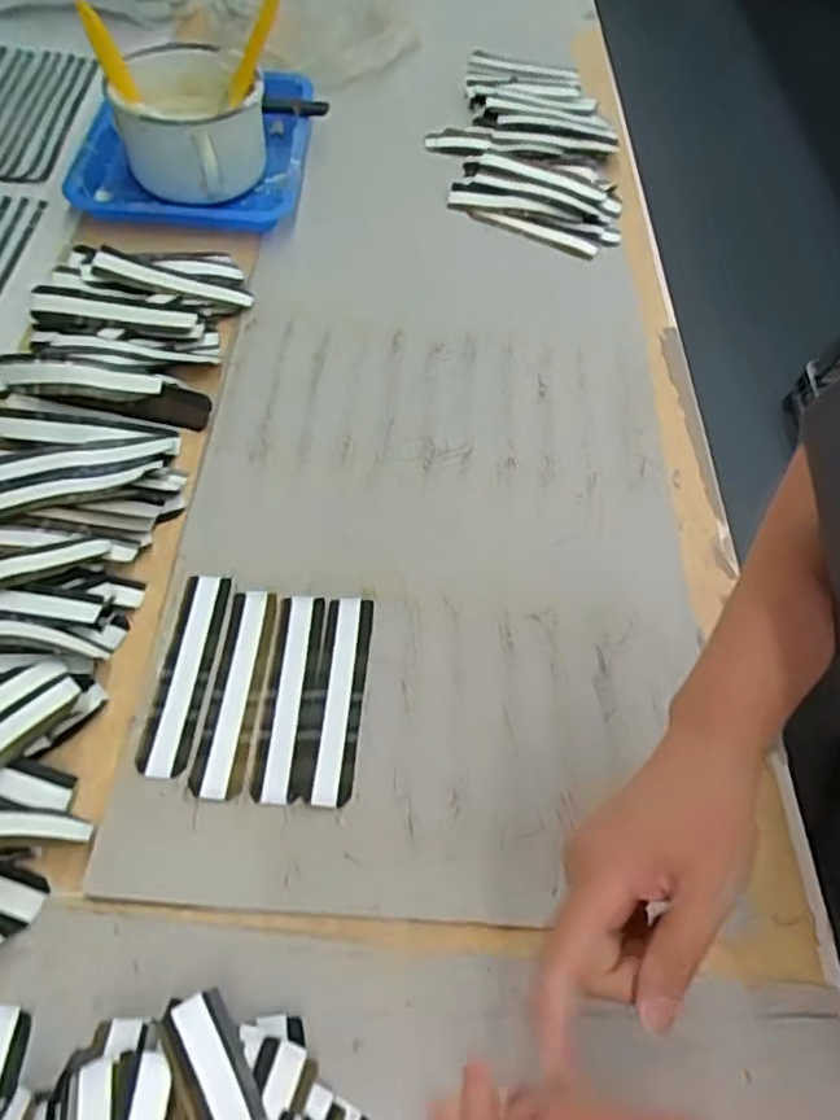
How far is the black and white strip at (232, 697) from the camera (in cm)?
49.6
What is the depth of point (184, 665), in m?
0.497
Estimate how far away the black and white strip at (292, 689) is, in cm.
50.2
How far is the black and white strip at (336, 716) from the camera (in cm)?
49.4
